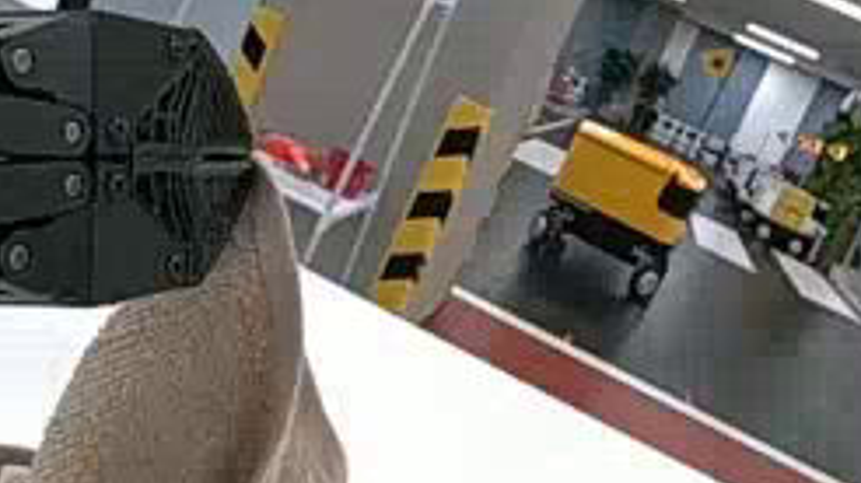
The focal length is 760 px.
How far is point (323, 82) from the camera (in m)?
2.062
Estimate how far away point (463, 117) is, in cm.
198.9
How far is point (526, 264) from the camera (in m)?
3.876
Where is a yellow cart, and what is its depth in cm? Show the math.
Location: (624, 190)
Endpoints: (554, 180), (681, 239)
Size in pixels = sqrt((681 - 554)**2 + (239 - 180)**2) = 140 px
Physical size ~ 72.0 cm
Distance = focal length * physical size / size in pixels = 760 * 72.0 / 140 = 390.9 cm
